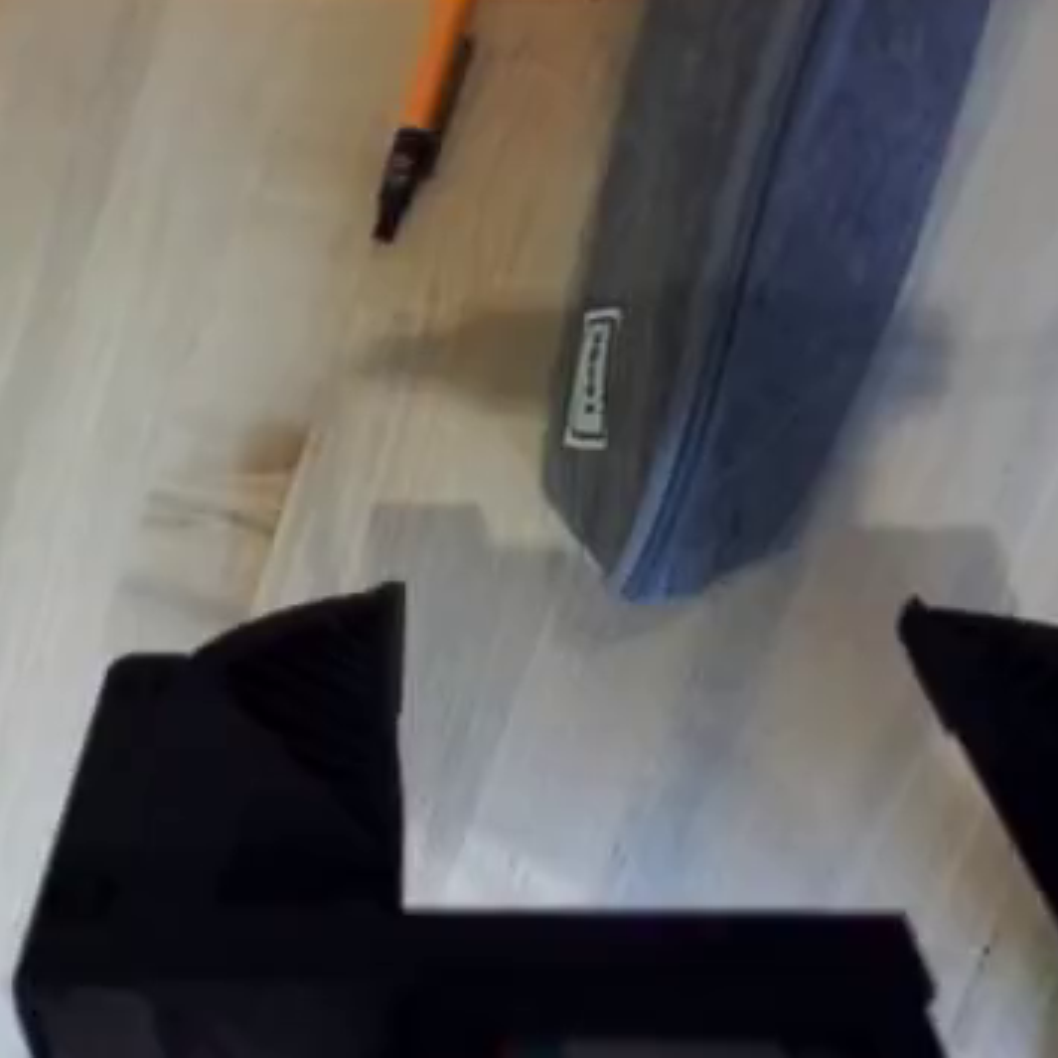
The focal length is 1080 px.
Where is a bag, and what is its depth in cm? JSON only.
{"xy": [776, 254], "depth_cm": 23.4}
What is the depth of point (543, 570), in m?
0.338
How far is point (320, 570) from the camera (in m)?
0.350
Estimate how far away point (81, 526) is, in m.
0.364
